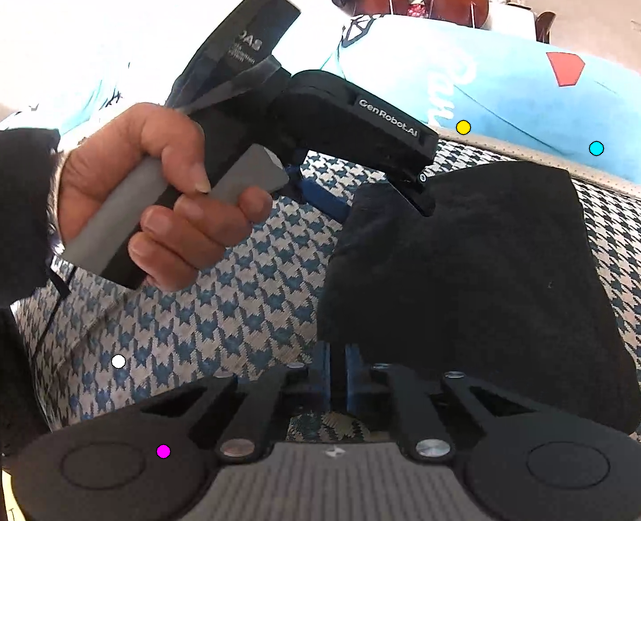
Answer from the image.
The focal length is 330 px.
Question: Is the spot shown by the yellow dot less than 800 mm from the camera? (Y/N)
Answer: Y

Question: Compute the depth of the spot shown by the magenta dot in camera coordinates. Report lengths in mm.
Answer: Its depth is about 50 mm.

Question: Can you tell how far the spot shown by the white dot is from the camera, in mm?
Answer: Depth: 200 mm.

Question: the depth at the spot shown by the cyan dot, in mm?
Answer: It's about 318 mm away.

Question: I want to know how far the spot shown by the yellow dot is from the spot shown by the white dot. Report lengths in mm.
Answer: My estimate is 484 mm.

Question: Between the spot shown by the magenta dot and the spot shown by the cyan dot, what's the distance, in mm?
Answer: I get 520 mm.

